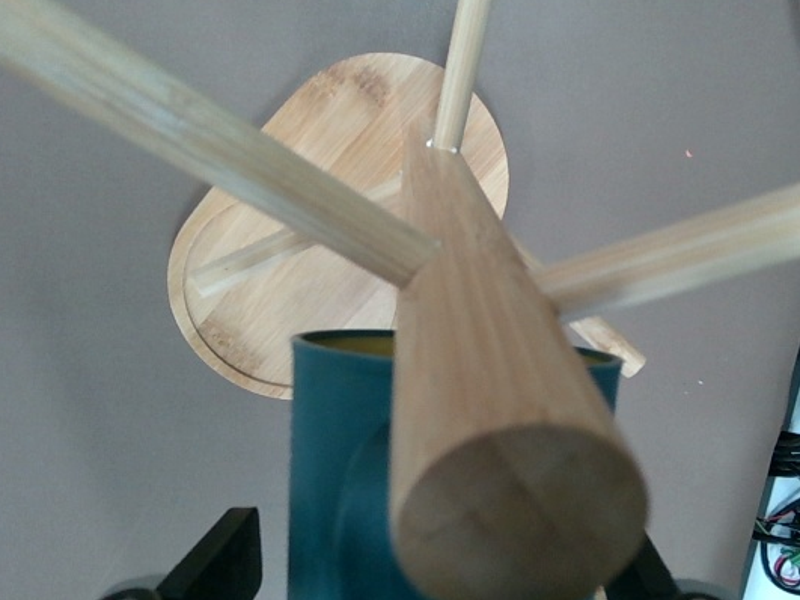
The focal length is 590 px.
<question>Must the jaws be moved left so they line up with the wooden board located at 345,121? Return JSON.</question>
<answer>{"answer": true}</answer>
<question>How much more must the gripper move forward for its fingers to be level with the wooden board located at 345,121? I need it in cm. Return JSON.</question>
<answer>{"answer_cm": 14.9}</answer>
<question>For the gripper to line up with the wooden board located at 345,121, what vertical move in the gripper's frame is needed? I need it in cm. Return JSON. Use signs: + is down.</question>
<answer>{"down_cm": -15.3}</answer>
